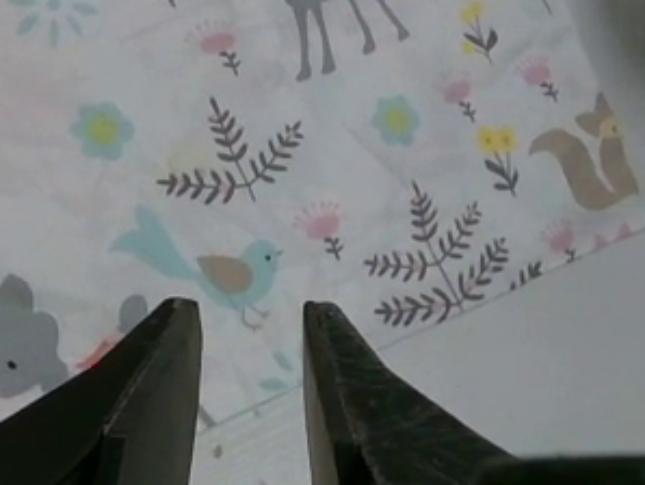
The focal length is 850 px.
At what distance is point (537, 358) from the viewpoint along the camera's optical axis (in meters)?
0.45

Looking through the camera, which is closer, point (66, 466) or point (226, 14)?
point (66, 466)

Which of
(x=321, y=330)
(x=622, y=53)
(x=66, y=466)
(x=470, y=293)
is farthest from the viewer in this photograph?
(x=622, y=53)

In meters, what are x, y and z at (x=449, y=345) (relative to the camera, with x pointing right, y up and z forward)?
(0.063, -0.051, 0.427)

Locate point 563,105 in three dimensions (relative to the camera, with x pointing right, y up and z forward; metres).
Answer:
(0.135, 0.077, 0.482)

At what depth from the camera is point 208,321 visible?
0.38m

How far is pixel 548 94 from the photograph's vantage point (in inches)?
18.84

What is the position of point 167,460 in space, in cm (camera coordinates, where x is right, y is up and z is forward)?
(-2.1, -3.0, 11.6)

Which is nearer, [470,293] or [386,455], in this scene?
[386,455]

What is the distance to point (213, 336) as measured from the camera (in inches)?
14.86

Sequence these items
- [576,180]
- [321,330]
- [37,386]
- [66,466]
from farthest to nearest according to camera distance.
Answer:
1. [576,180]
2. [37,386]
3. [321,330]
4. [66,466]

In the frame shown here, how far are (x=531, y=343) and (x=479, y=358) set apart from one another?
3.3 centimetres

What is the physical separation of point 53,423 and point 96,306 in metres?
0.28

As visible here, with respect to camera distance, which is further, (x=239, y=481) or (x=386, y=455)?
(x=239, y=481)

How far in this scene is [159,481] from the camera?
0.356ft

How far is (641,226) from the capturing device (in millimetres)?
491

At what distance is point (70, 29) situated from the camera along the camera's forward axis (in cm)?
37.2

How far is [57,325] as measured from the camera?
13.79 inches

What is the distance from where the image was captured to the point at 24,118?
0.36 metres

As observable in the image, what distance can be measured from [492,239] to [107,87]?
210 mm

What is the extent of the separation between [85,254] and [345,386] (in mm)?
279

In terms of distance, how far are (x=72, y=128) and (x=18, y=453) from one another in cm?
30.5

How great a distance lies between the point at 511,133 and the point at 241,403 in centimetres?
20.9
